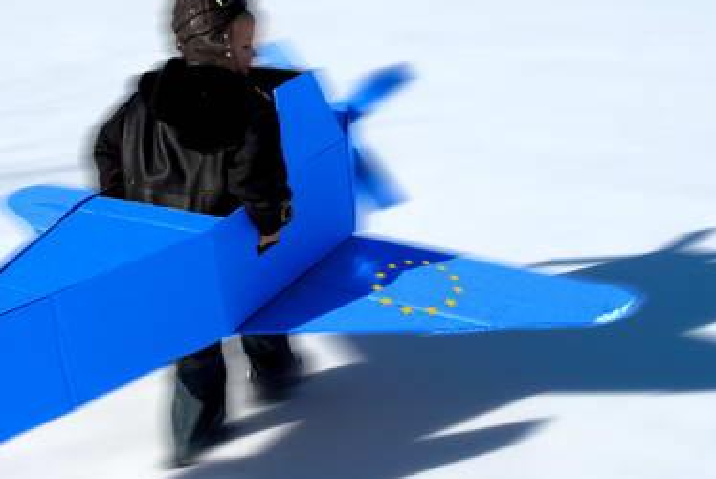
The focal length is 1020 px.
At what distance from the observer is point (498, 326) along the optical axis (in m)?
2.20

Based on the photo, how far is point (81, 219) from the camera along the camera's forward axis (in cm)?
222

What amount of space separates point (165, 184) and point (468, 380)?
1032mm

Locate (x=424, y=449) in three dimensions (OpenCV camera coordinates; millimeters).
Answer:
(160, 505, 2496)

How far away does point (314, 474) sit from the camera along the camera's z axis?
95.1 inches

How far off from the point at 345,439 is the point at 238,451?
26 centimetres

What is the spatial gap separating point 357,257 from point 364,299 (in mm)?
246

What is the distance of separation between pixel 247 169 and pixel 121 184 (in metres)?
0.37

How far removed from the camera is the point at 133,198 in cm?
236

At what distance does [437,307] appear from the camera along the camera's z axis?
2.27 m

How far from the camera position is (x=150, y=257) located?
82.9 inches

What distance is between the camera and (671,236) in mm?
3758

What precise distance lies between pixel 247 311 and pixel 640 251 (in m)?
1.81

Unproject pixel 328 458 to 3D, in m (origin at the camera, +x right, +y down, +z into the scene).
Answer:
(-0.07, 0.52, 2.48)

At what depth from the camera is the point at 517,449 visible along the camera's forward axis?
97.7 inches

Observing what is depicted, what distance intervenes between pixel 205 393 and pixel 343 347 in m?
0.68

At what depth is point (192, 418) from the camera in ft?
7.97

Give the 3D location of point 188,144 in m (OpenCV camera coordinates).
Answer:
(-0.38, -0.21, 2.26)
